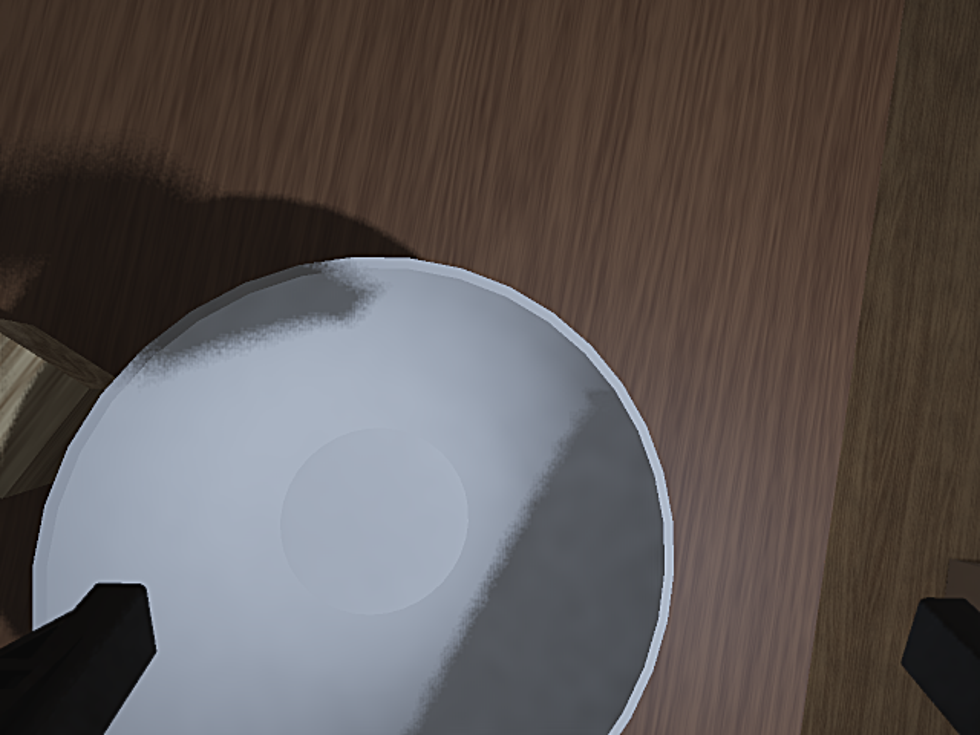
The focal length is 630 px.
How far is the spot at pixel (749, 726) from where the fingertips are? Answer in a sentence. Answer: The spot at pixel (749, 726) is 23.9 centimeters away.
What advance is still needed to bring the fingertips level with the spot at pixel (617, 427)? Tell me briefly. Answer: Something like 10.9 centimeters.
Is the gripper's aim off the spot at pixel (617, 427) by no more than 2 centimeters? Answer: No
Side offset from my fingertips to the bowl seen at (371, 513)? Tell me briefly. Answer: Just about 4.8 centimeters to the left.
